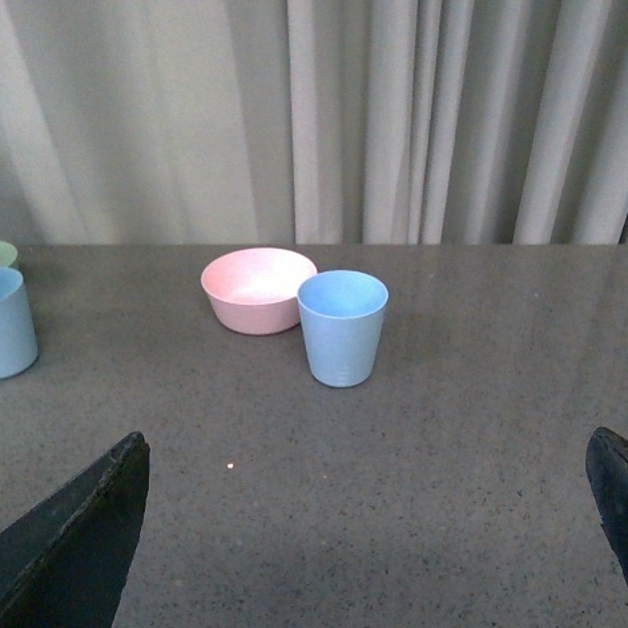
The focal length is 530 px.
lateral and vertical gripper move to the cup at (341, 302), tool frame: Right by 0.8 cm, down by 15.5 cm.
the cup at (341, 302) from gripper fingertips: 38.7 cm.
